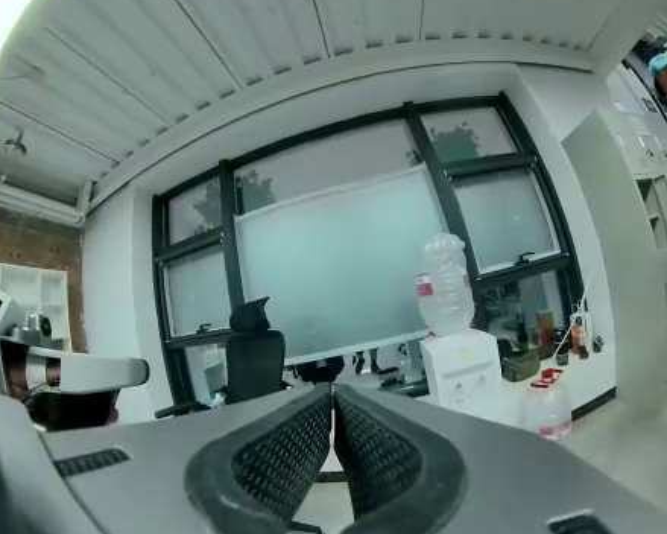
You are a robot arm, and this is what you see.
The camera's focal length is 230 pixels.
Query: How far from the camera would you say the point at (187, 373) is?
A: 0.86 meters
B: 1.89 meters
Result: B: 1.89 meters
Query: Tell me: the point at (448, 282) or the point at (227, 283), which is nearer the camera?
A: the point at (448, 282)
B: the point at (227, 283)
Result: A: the point at (448, 282)
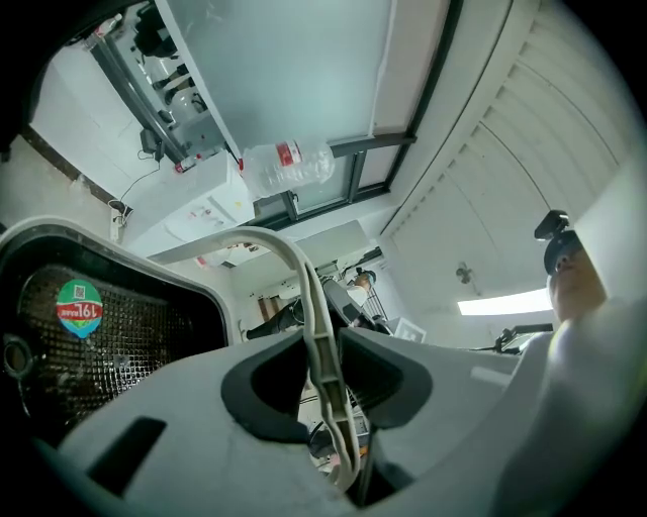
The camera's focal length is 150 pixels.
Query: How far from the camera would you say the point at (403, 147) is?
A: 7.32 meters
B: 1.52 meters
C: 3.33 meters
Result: B: 1.52 meters
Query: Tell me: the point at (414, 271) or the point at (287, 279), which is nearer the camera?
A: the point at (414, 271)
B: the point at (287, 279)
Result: B: the point at (287, 279)
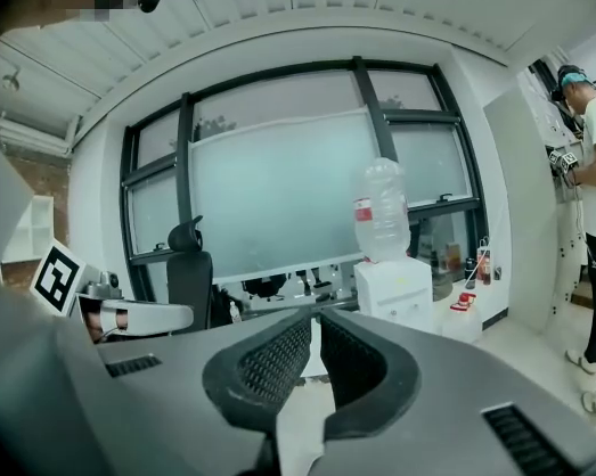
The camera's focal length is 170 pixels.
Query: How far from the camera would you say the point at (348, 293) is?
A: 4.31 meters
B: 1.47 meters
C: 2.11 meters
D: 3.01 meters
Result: B: 1.47 meters
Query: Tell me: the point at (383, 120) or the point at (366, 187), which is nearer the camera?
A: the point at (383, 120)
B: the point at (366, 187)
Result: B: the point at (366, 187)
